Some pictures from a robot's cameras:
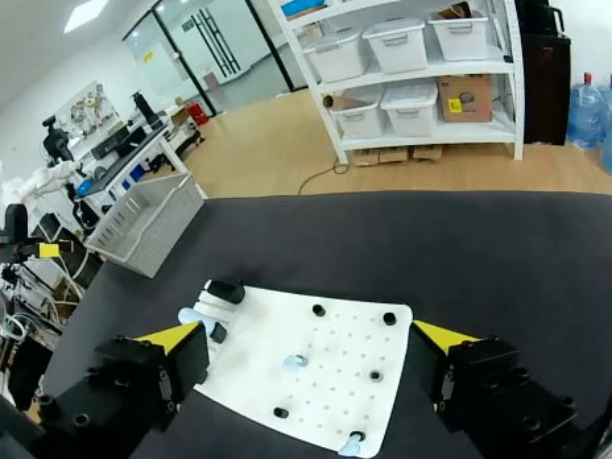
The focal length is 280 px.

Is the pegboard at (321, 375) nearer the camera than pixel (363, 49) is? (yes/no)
yes
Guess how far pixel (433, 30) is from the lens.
110.4 cm
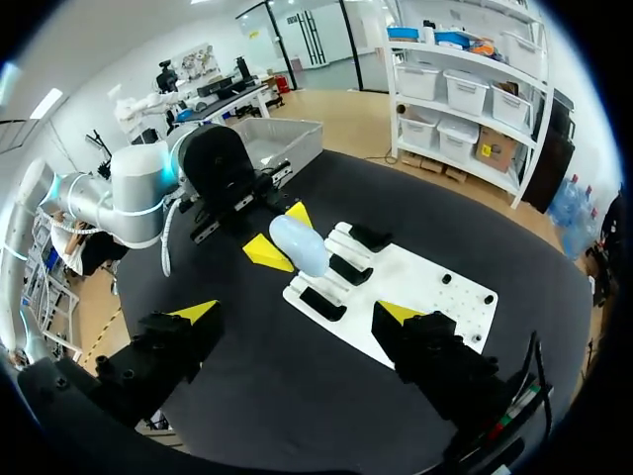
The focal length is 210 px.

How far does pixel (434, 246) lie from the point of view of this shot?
28.5 cm
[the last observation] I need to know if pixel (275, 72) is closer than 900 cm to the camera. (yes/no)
yes
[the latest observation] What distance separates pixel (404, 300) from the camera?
24.5 cm
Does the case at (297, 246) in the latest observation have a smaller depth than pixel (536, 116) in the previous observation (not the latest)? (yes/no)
yes
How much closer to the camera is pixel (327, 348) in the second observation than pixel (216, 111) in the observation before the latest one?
390.9 cm
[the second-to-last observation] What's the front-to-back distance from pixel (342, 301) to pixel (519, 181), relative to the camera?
84.2 cm
